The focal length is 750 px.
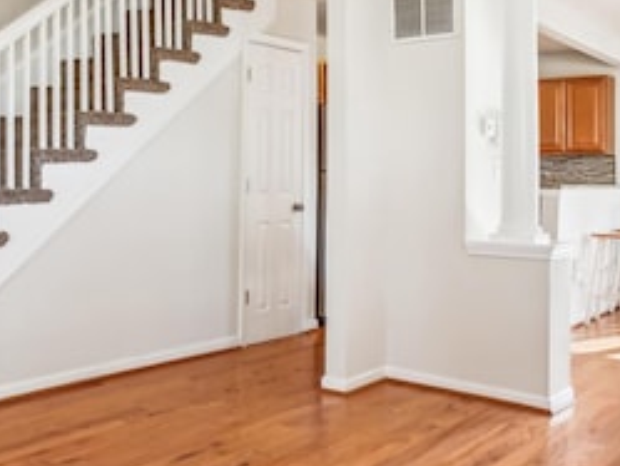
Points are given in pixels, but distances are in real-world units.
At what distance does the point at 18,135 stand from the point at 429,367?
2761 millimetres

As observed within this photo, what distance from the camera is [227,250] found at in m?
5.26

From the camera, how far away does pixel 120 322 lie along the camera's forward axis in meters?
4.50

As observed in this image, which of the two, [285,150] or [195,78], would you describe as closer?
[195,78]

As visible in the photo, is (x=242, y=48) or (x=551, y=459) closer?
(x=551, y=459)

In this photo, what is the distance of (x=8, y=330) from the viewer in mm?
3814

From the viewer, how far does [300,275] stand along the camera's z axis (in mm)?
5949

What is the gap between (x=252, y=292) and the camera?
17.9ft

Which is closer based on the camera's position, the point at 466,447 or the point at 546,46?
the point at 466,447

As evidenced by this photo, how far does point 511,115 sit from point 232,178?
6.18ft

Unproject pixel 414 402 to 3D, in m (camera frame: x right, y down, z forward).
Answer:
(0.52, 0.89, 4.26)

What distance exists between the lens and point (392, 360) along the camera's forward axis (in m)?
4.73

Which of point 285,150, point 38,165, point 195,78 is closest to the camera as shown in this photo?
point 38,165

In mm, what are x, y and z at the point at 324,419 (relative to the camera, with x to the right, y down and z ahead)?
(45, 907, 3840)

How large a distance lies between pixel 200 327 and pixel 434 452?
2043mm

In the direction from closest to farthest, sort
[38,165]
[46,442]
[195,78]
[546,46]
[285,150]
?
[46,442] < [38,165] < [195,78] < [285,150] < [546,46]

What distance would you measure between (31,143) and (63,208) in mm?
435

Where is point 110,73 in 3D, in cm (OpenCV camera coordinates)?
(-119, -95, 429)

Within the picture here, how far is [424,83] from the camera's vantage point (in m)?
4.50

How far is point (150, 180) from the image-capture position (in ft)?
15.2

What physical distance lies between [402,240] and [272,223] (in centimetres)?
128

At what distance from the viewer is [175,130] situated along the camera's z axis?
4777mm

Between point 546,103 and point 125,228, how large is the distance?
551 centimetres
